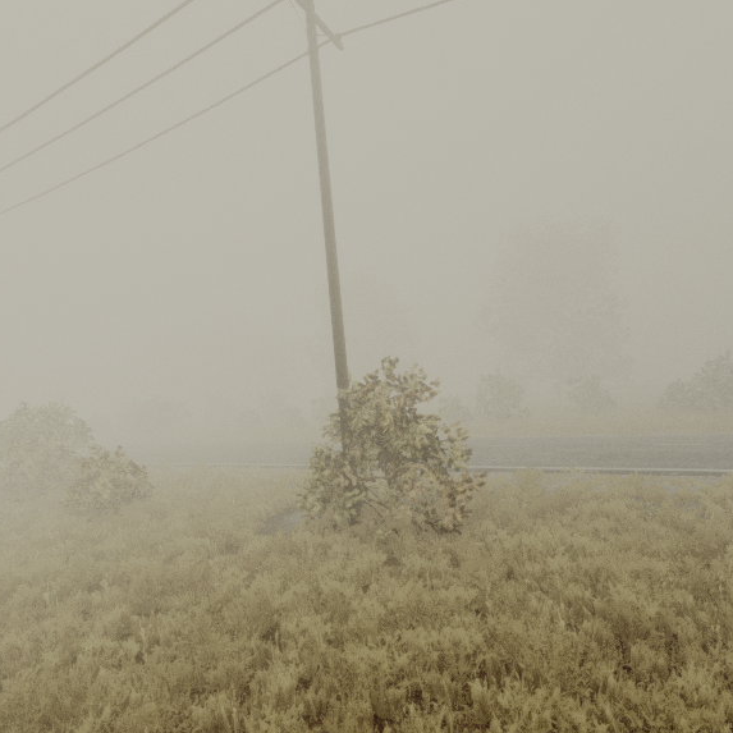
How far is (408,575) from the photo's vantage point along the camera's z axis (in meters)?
7.14

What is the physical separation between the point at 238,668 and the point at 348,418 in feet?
15.7

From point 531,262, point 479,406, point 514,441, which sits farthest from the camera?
point 531,262

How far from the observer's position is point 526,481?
1070 cm

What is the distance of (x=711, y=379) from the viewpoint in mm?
22797

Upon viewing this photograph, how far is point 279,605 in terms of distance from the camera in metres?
5.65

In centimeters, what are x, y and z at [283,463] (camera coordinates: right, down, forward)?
(-352, 416, 1748)

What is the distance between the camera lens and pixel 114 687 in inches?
174

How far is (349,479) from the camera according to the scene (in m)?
8.83

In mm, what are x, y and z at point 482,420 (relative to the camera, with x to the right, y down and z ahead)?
(8939, 4169, 31152)

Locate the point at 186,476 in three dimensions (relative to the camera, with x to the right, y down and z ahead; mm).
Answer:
(-6586, 4050, 15140)

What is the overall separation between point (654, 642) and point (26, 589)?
927 centimetres

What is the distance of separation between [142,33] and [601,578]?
14.0 meters

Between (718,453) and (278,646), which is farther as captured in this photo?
(718,453)

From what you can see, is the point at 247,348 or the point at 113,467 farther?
the point at 247,348

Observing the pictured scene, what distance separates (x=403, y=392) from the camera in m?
9.02

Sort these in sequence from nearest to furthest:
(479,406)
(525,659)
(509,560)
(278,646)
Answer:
1. (525,659)
2. (278,646)
3. (509,560)
4. (479,406)

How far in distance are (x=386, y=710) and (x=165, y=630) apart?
3219 mm

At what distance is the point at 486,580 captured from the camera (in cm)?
540

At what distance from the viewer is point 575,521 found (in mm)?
8806

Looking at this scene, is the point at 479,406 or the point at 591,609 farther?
the point at 479,406

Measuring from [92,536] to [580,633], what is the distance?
32.0 ft
